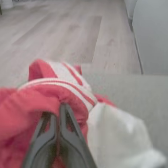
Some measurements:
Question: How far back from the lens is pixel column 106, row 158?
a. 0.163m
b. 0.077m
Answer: a.

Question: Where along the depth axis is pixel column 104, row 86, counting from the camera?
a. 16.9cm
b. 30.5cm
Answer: b.

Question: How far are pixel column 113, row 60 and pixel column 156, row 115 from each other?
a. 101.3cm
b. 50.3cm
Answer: a.

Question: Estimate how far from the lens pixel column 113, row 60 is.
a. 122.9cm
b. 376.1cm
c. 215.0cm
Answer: a.

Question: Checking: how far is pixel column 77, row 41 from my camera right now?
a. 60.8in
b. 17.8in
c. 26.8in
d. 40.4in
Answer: a.

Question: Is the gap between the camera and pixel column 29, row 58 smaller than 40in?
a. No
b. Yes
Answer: a.

